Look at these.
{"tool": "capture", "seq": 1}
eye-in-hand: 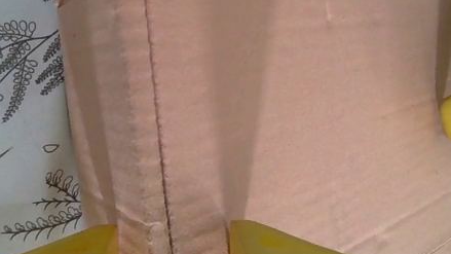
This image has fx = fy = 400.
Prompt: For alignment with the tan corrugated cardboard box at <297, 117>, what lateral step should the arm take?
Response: Right 1.3 in.

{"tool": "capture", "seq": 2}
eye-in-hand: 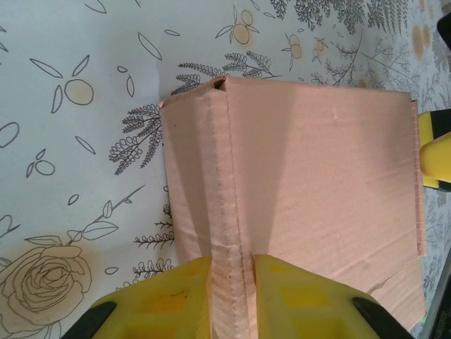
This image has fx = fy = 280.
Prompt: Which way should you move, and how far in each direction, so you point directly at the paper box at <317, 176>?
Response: Right 1.4 in / up 0.8 in.

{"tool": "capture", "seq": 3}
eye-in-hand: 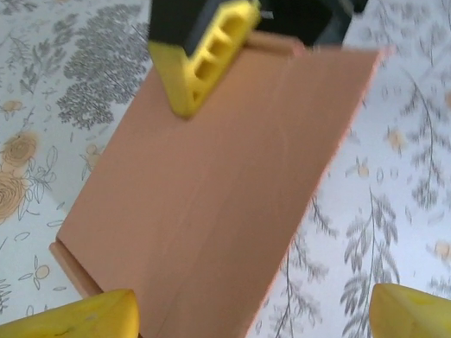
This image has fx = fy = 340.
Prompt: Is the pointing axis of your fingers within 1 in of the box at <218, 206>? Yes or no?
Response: Yes.

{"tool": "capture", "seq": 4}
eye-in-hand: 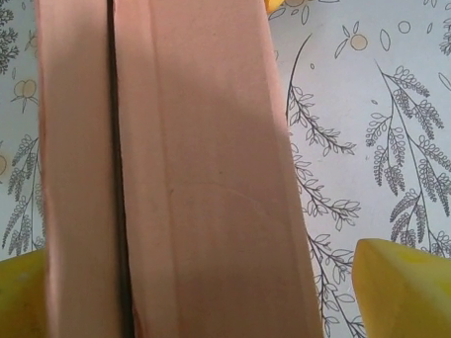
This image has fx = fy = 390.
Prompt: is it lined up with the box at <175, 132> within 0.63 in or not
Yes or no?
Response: No.

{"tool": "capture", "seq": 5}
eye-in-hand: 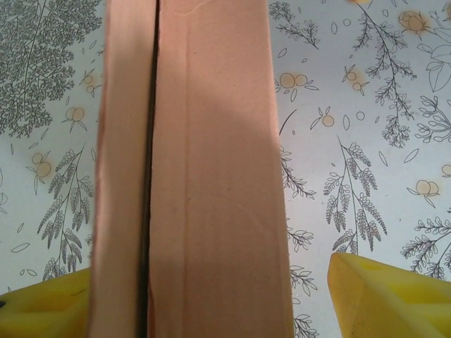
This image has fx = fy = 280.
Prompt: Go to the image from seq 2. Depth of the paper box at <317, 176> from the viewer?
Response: 4.5 in.

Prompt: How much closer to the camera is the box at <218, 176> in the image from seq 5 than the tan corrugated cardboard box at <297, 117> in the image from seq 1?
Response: 1.0 in.

